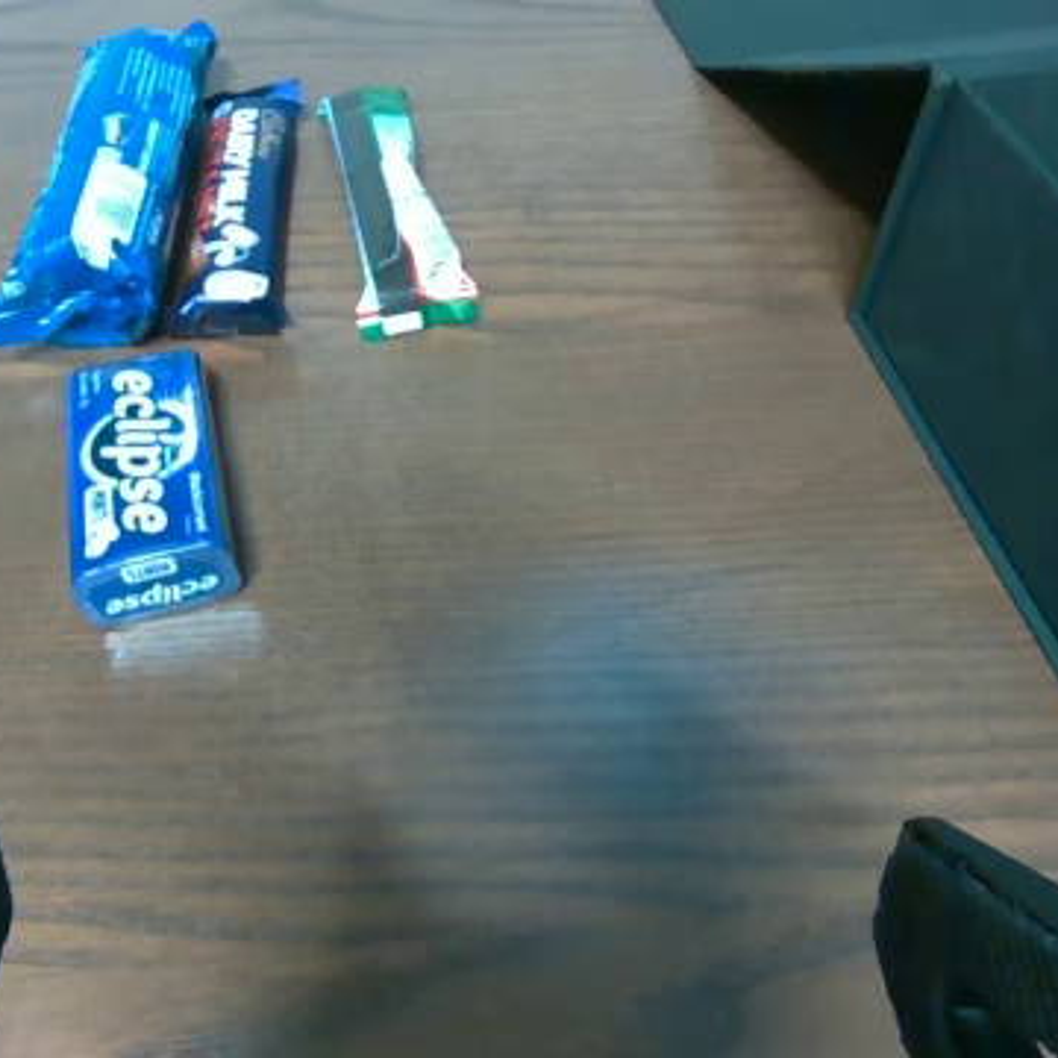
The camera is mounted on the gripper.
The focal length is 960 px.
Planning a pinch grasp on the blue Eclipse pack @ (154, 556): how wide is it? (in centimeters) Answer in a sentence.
Edge to edge, the blue Eclipse pack @ (154, 556) spans 3.8 centimeters.

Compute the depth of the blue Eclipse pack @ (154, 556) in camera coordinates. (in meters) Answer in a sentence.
In this image, the depth of the blue Eclipse pack @ (154, 556) is roughly 0.234 meters.

